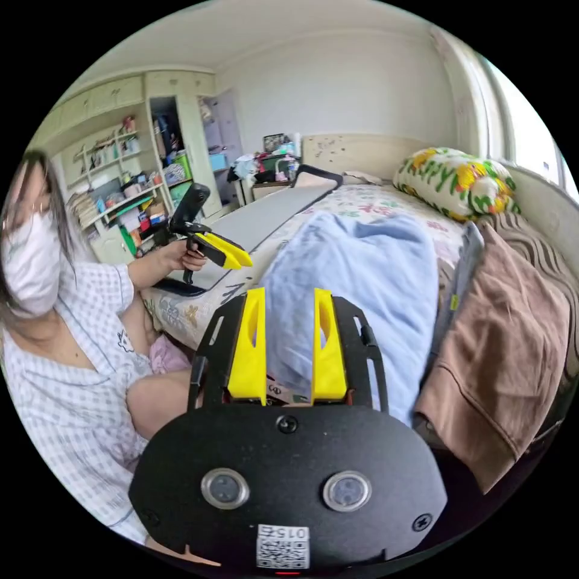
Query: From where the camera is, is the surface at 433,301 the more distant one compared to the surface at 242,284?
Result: No
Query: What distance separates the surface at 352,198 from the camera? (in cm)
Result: 102
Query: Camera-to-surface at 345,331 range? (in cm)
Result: 8
